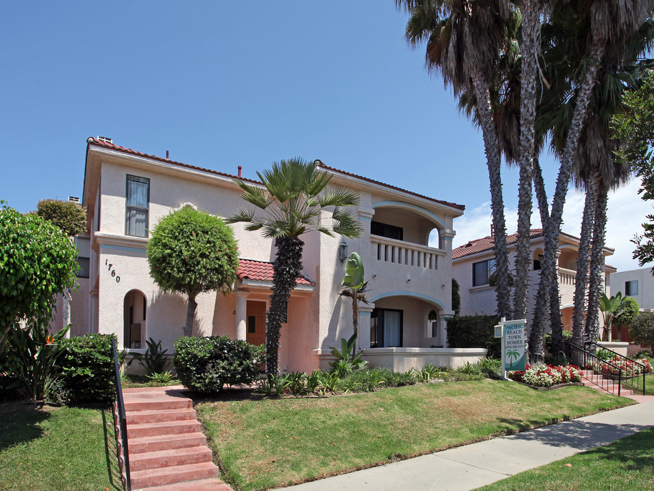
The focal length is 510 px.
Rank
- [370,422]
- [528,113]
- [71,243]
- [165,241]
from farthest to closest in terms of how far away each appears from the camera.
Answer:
[528,113]
[165,241]
[370,422]
[71,243]

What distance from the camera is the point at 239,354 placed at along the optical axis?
35.7 ft

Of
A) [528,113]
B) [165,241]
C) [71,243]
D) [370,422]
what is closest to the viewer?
[71,243]

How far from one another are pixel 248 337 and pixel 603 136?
14.6 meters

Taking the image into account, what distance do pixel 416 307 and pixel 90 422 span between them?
523 inches

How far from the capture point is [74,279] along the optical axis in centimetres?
856

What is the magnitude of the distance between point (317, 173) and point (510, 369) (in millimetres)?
8036

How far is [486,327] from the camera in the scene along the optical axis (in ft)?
57.1

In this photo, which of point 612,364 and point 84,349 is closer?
point 84,349

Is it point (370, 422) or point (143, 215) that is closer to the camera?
point (370, 422)

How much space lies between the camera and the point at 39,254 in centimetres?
757

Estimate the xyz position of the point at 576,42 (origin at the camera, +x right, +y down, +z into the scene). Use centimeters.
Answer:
(898, -729, 1844)

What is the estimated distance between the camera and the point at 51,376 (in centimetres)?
941

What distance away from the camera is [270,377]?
37.5 ft

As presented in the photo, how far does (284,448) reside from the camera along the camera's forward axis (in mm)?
8652

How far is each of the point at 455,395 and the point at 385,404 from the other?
7.53 feet

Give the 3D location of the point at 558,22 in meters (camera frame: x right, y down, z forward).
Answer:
(8.41, -8.09, 18.59)

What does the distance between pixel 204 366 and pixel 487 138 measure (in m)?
13.2

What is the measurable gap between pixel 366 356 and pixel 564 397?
5.47 meters

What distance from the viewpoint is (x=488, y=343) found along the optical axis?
17.0 metres

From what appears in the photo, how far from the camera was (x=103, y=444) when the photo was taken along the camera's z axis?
8004 millimetres

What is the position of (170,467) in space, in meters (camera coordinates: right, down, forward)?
(-2.43, 3.45, 8.00)

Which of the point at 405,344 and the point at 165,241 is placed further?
the point at 405,344
